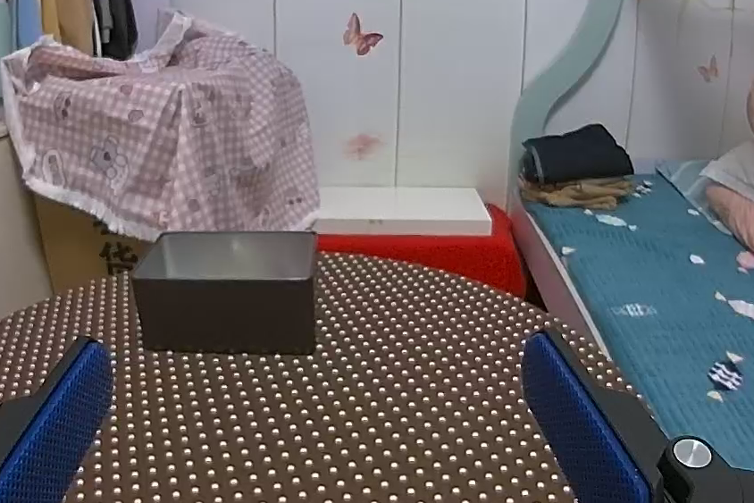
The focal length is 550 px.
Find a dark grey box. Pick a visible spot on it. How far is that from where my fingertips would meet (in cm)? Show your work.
Where the fingertips would meet: pixel (315, 349), depth ≈ 12.9 cm
Dark grey box: pixel (209, 289), depth ≈ 41.4 cm
Forward = object depth - fingertip depth = 41.4 - 12.9 = 28.5 cm
Right of the fingertips ≈ -7.9 cm
Down from the fingertips ≈ 3.4 cm
Distance = √(forward² + right² + down²) = √(28.5² + (-7.9)² + 3.4²) = 29.8 cm
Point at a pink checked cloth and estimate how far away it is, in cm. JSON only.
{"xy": [194, 132], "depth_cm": 108.4}
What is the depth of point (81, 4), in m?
1.373
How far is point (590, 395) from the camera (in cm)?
8.1
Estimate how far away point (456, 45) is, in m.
1.681
